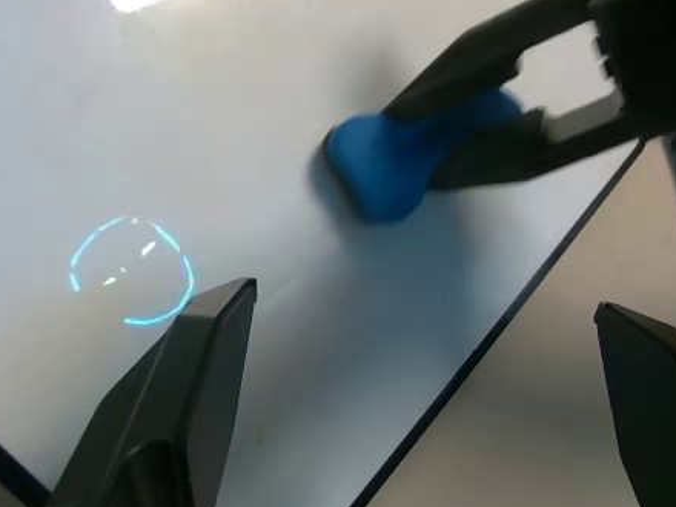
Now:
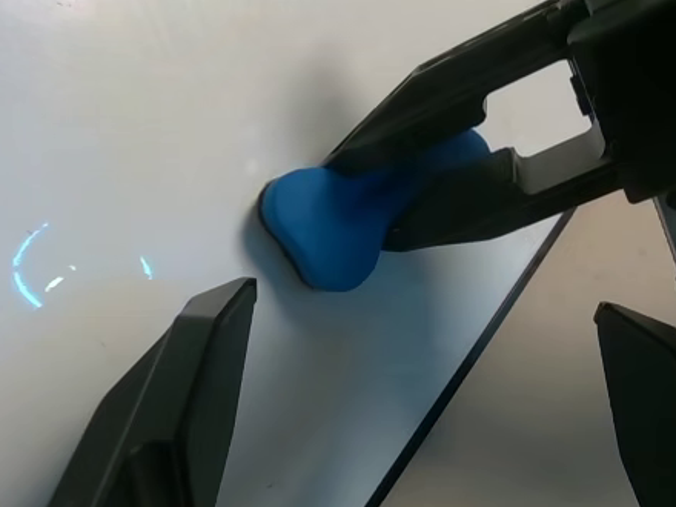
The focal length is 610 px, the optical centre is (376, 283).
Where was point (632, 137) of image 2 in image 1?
[645, 95]
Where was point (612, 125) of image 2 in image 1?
[625, 79]
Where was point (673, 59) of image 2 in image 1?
out of view
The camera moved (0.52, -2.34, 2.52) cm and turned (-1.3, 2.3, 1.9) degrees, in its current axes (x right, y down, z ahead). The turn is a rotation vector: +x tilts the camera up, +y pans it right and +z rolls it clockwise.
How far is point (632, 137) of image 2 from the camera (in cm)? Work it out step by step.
In image 1: (645, 95)
Lens distortion: small
Without the rotation = (645, 95) rotated by (1.3, -2.3, -1.9) degrees = (612, 75)
Disparity in y = 75 − 137 = -62 px
Pixels from centre = 75 − 283 = -208 px
Depth = (focal length × move down − pixels from centre × move ahead) / disparity = (610 × (-2.34) − (-208) × 2.52) / (-62) = (-1427.4 − (-524.16)) / (-62) = -903.24 / (-62) = 14.6 cm
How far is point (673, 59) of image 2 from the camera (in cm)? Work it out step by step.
In image 1: out of view, so can't triangulate
Depth by eye ≈ 13.0 cm
